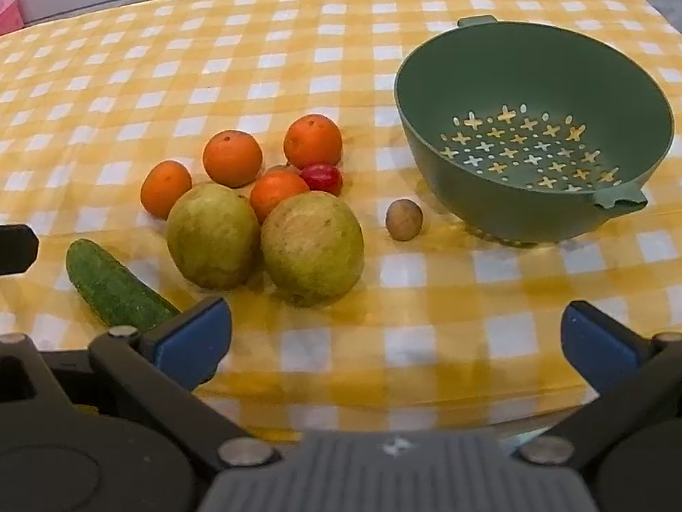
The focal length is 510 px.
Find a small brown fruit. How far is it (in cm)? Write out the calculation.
Location: (403, 216)
Opposite edges: (404, 198), (404, 242)
Apparent span = 242 − 198 = 44 px
Actual span ≈ 3.0 cm
Distance from the camera = focal length × actual span / apparent span = 510 × 3.0 / 44 = 34.8 cm
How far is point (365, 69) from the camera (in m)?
0.51
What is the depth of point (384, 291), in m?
0.33
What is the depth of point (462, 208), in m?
0.32
